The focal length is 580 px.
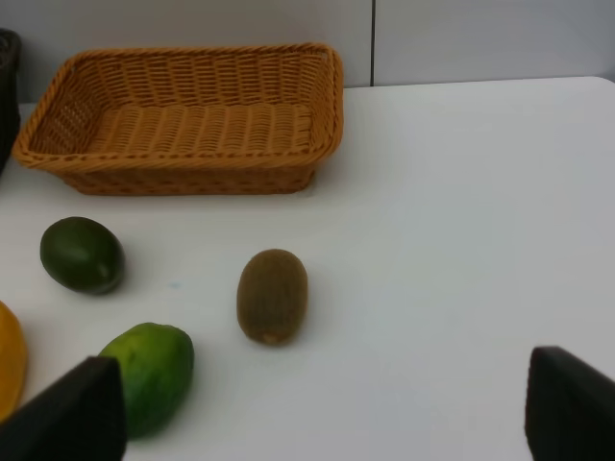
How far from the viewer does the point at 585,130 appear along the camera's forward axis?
23.49 inches

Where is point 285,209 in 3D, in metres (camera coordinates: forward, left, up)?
(0.549, 0.020, 0.024)

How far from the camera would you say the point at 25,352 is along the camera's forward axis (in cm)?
44.1

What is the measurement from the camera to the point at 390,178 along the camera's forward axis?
57.0cm

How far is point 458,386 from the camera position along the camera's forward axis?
0.409 meters

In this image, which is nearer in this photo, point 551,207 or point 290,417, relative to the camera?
point 290,417

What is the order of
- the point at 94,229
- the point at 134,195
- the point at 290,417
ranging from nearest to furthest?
the point at 290,417
the point at 94,229
the point at 134,195

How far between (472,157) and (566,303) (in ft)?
0.621

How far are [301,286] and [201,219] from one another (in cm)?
15.3

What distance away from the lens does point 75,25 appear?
0.631 meters

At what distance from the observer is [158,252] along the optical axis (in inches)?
20.60

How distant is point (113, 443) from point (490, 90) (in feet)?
2.072

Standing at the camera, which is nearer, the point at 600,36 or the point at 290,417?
the point at 290,417

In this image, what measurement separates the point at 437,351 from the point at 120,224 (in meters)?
0.315

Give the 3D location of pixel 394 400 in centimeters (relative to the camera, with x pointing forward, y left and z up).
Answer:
(40.6, -6.1, -11.5)

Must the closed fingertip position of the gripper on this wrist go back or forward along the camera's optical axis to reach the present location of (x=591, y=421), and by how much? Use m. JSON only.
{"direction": "back", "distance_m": 0.024}

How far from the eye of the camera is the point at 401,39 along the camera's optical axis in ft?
2.099

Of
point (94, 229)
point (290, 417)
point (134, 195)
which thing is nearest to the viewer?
point (290, 417)

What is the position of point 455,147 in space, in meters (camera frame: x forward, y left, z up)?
(0.595, -0.153, 0.090)

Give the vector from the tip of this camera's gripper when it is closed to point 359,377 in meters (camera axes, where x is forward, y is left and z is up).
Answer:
(0.300, -0.034, -0.072)

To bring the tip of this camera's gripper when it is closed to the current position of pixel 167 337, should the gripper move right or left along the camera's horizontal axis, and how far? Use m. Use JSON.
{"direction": "left", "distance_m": 0.099}

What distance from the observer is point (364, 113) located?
0.649 m

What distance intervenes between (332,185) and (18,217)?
1.011 ft

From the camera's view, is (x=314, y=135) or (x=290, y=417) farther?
(x=314, y=135)

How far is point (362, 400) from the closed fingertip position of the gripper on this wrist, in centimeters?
30.2

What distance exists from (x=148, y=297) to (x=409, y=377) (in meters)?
0.224

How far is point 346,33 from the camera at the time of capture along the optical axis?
63.5 centimetres
